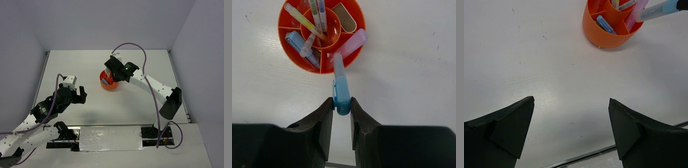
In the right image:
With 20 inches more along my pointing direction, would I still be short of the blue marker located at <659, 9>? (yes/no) No.
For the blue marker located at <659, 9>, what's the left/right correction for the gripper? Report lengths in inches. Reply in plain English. 6.4 inches to the right to line up with the blue marker located at <659, 9>.
